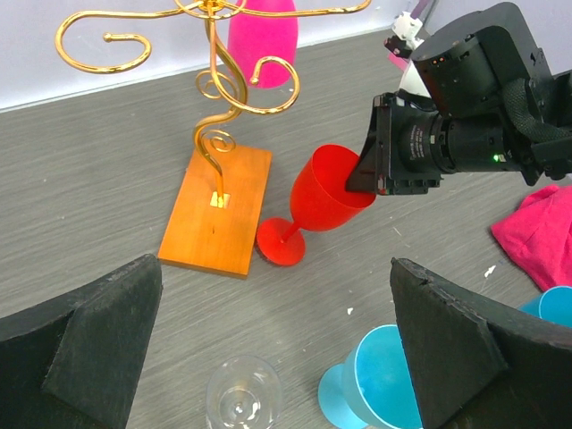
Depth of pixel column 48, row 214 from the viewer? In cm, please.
approx. 52.8 centimetres
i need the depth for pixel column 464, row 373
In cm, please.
approx. 9.0 centimetres
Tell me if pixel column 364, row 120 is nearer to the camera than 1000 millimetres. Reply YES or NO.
YES
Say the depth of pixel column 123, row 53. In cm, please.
approx. 65.1 centimetres
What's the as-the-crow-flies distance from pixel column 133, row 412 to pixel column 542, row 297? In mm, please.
approx. 451 millimetres
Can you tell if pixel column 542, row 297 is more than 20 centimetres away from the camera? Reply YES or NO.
YES
